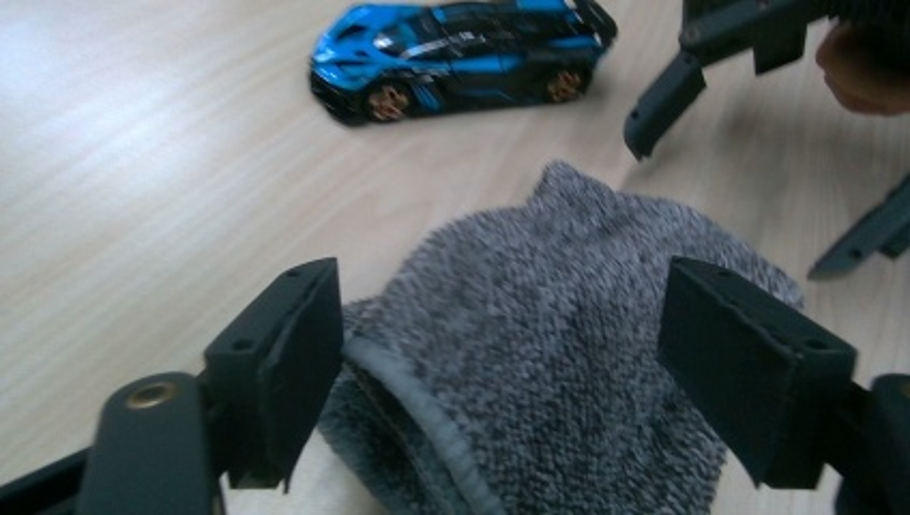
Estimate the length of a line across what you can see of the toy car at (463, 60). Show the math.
True span: about 13.8 cm
Opposite edges: (311, 65), (598, 57)
Span in pixels = sqrt((598 - 311)^2 + (65 - 57)^2) = 287 px
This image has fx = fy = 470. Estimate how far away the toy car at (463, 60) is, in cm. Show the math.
Depth = focal length * true span / span in pixels = 470 * 13.8 / 287 = 22.6 cm
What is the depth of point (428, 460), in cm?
9.9
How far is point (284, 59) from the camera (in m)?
0.245
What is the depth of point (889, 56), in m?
0.180
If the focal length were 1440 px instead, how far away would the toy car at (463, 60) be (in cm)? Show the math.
Depth = focal length * true span / span in pixels = 1440 * 13.8 / 287 = 69.2 cm
